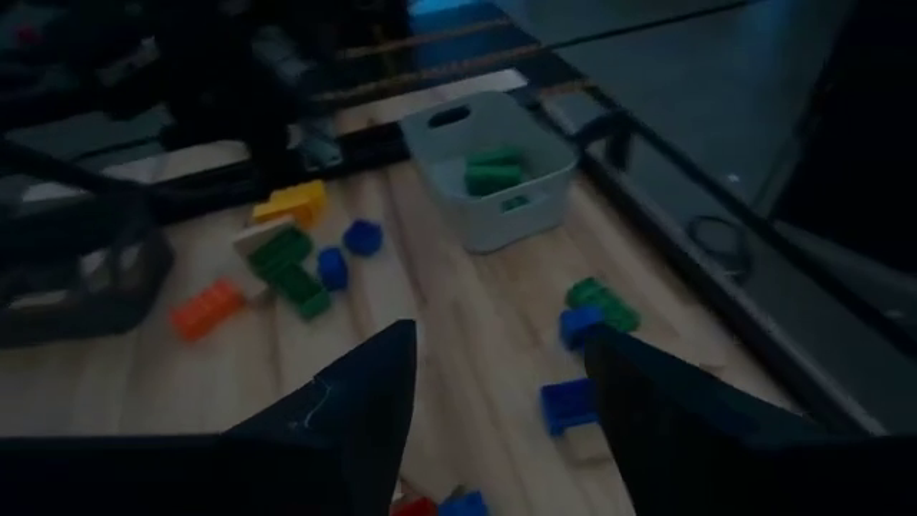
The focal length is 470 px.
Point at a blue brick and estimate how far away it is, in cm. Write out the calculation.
Pixel: (568, 399)
Endpoints: (565, 383), (572, 425)
Span in the image = sqrt((572 - 565)^2 + (425 - 383)^2) = 43 px
Real span: about 3.2 cm
Depth = focal length * real span / span in the image = 470 * 3.2 / 43 = 35.0 cm
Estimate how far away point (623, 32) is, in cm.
306.7
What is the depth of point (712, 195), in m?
1.828
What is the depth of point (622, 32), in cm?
302.8
